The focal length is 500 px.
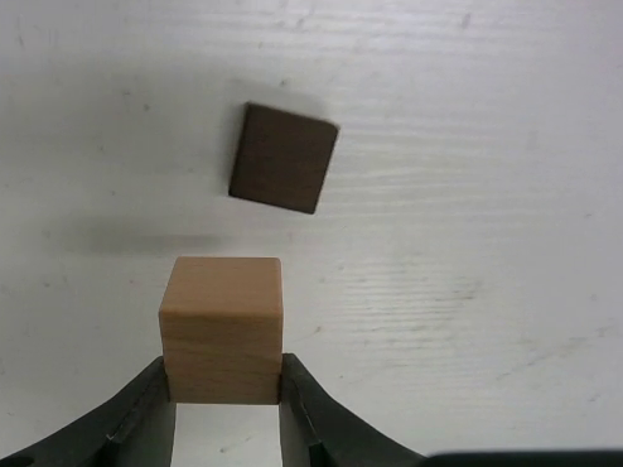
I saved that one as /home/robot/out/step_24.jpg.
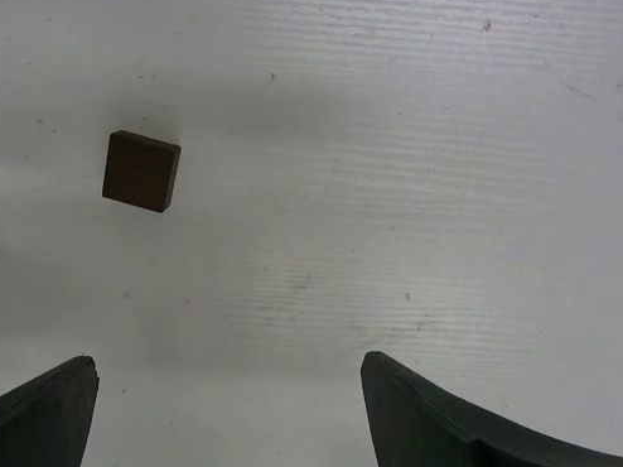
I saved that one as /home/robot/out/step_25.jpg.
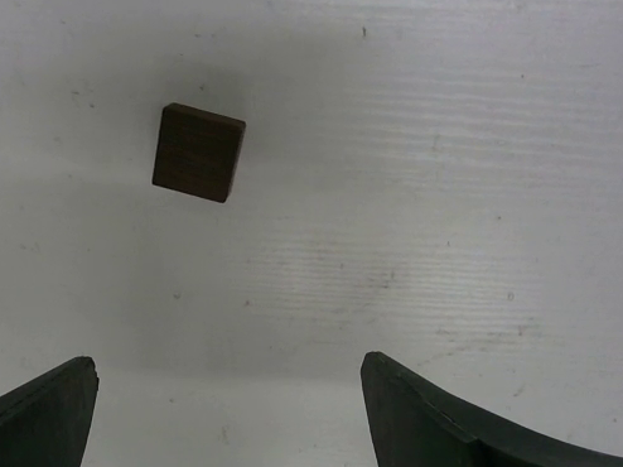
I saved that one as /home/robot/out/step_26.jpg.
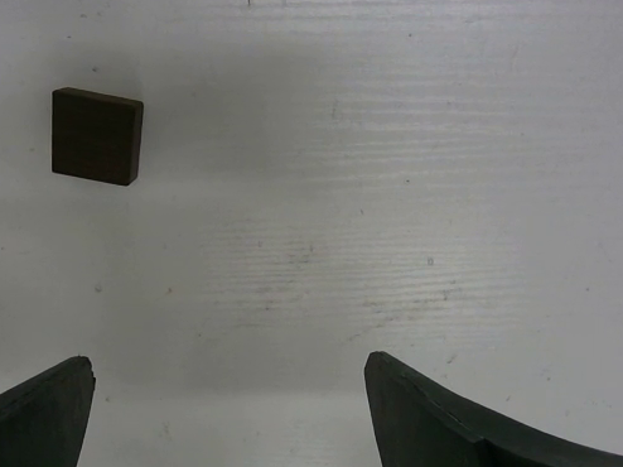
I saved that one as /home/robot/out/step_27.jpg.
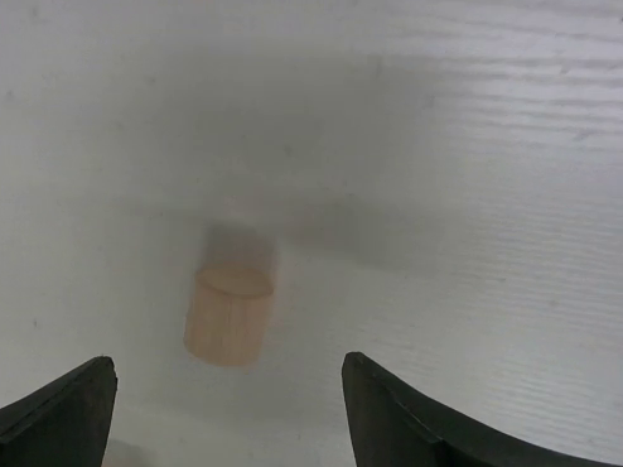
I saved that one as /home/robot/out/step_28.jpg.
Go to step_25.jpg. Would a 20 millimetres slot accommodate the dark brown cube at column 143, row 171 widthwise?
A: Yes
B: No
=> B
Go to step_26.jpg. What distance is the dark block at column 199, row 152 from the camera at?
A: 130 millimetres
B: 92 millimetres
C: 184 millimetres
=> C
